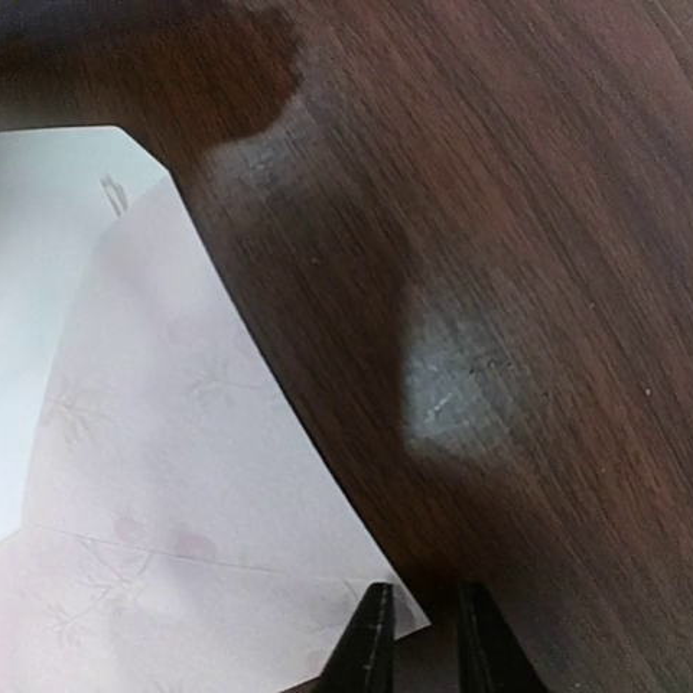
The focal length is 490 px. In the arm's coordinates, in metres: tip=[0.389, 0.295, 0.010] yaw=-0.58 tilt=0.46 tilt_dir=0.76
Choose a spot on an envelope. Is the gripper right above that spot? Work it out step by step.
Envelope: at (188, 552)
Spot straight below the gripper: (425, 600)
Offset right in the picture ≈ -0.050 m
Offset up in the picture ≈ 0.011 m
Picture right, in the arm's axes = (cos(yaw), sin(yaw)) = (cos(-0.58), sin(-0.58)) = (0.836, -0.548)
Picture up, in the arm's axes = (-sin(yaw), cos(yaw)) = (0.548, 0.836)
Move = offset right × picture right + offset up × picture up = -0.050 × (0.836, -0.548) + 0.011 × (0.548, 0.836) = (-0.036, 0.037) m
New position = tip + move = (0.389, 0.295) + (-0.036, 0.037) = (0.353, 0.332) m
Length of the move = √((-0.036)² + 0.037²) = 0.052 m
Lined up (within 0.02 m)? 0.052 ≥ 0.02, so no
